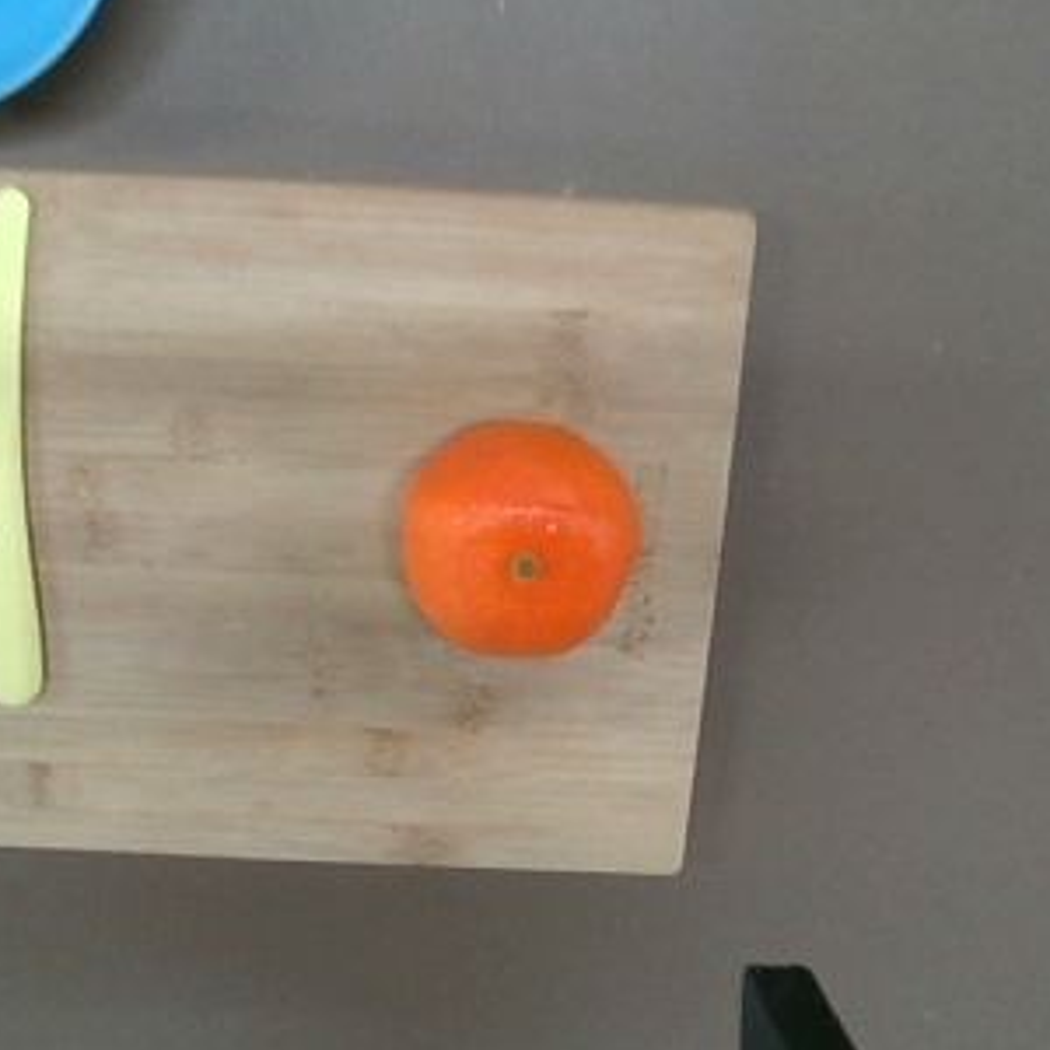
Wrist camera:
<question>To slide the wooden cutting board at column 253, row 355 to the nearest side edge of the photo, which way should it move, left or right?</question>
<answer>left</answer>
<question>If a pan meant to centre the wooden cutting board at column 253, row 355 went the right way but far too far, which edge of the view would the wooden cutting board at column 253, row 355 drift toward, left or right?</question>
<answer>right</answer>
